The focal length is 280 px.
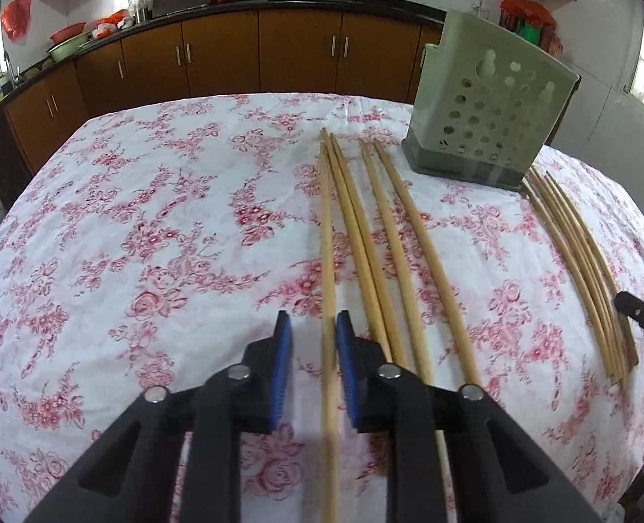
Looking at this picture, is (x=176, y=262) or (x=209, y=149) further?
(x=209, y=149)

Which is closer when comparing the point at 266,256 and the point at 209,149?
the point at 266,256

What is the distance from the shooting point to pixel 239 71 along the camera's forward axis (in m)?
1.070

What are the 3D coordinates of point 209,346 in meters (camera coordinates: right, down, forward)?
(-0.054, 0.041, 0.120)

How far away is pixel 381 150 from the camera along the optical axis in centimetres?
22.9

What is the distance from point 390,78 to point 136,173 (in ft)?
4.446

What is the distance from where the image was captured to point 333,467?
93 millimetres

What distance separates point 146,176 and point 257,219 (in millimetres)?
119

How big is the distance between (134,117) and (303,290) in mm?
342

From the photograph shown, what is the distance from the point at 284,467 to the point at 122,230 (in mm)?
177

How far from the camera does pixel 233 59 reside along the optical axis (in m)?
1.012

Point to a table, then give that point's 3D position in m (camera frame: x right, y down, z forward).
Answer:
[145, 212], at (-0.127, -0.035, 0.168)

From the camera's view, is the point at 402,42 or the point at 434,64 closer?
the point at 434,64

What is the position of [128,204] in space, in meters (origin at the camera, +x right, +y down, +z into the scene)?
(-0.149, -0.043, 0.171)

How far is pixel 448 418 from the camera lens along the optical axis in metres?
0.067

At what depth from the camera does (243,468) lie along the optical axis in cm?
8.9

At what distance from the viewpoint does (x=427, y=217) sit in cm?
18.6

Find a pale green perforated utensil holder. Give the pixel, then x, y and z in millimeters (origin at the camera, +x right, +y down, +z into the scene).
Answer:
(491, 108), at (134, -118, 162)

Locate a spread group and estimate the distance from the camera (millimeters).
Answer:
(399,252), 159 millimeters

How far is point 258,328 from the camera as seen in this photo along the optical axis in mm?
129
